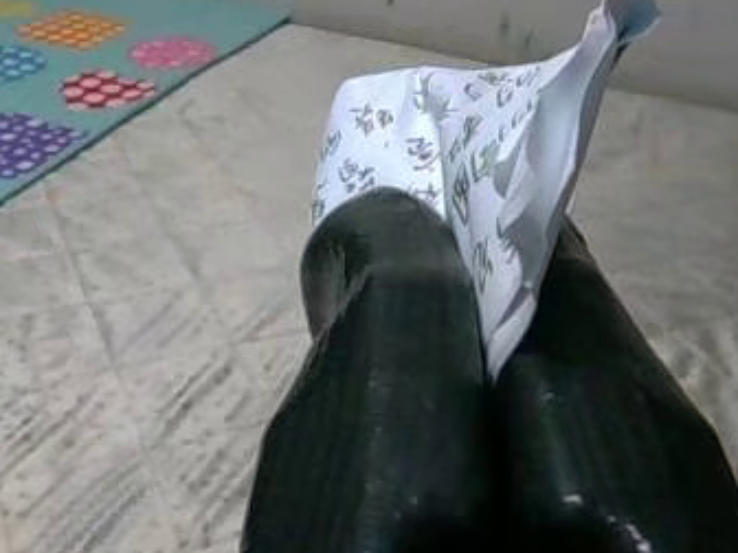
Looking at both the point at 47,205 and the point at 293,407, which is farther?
the point at 47,205

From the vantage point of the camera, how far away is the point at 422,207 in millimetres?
99

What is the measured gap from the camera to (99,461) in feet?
2.115

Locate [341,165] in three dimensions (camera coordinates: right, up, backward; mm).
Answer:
(-4, 15, -119)

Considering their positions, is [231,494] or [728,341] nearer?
[231,494]

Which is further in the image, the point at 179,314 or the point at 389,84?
the point at 179,314

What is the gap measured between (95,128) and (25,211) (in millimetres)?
198

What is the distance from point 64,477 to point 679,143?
891 millimetres

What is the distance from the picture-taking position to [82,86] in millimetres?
1165

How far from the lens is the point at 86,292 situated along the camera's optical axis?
2.658ft

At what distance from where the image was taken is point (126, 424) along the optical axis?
2.221 feet

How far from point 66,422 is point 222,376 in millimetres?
121

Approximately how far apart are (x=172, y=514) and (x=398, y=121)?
541 millimetres

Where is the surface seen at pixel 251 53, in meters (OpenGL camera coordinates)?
(-0.177, 0.333, -1.320)

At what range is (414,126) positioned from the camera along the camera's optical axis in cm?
11.5

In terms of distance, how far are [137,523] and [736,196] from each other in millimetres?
793

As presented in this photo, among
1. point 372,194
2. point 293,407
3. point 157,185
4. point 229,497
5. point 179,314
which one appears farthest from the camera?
point 157,185

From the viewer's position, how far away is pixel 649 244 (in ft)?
3.136

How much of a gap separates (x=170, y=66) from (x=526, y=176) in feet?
4.070

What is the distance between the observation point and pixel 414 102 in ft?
0.387

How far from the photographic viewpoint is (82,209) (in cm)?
92.7

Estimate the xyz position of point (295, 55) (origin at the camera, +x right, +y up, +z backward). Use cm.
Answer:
(-11.2, 33.2, -132.7)

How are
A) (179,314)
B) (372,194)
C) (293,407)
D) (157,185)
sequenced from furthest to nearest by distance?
(157,185), (179,314), (372,194), (293,407)
